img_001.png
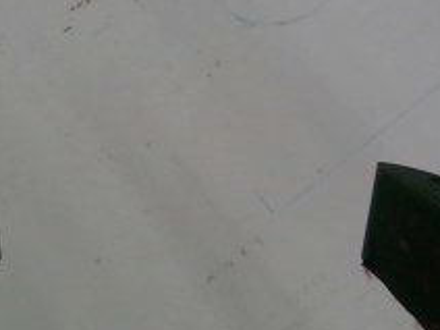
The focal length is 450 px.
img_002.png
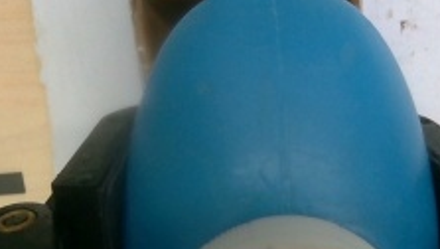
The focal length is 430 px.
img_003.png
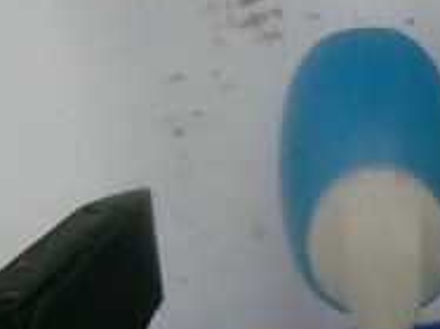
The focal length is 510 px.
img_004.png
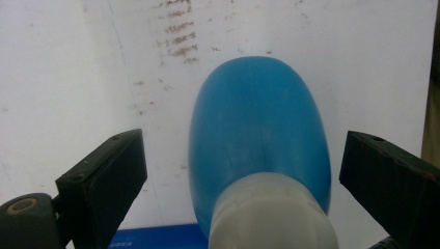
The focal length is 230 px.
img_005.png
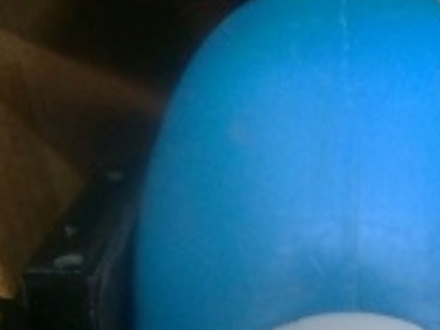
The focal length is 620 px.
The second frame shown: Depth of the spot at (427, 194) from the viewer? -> The depth is 7.9 centimeters.
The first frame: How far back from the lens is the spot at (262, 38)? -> That's 26.5 centimeters.
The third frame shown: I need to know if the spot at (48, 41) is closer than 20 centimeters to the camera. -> No
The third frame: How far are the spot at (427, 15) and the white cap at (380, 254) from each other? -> Close to 20.8 centimeters.
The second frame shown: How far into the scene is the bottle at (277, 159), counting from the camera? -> The depth is 7.0 centimeters.
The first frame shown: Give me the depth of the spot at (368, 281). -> Somewhere near 24.7 centimeters.
